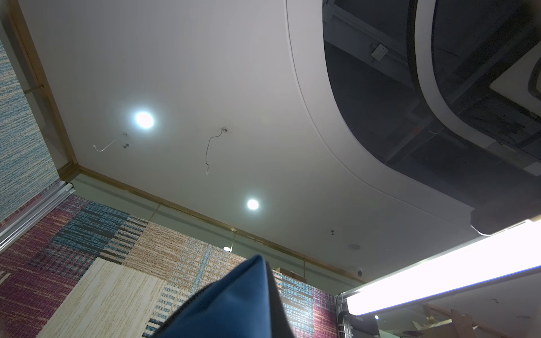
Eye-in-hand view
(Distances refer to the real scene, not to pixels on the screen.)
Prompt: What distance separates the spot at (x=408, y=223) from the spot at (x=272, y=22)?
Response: ~224 cm.

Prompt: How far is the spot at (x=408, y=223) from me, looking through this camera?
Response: ~202 cm.

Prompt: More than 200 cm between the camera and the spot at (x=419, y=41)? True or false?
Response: False.

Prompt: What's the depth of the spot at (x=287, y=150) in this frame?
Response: ~173 cm.

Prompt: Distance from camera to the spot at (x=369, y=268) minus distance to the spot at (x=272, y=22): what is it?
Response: ~151 cm.

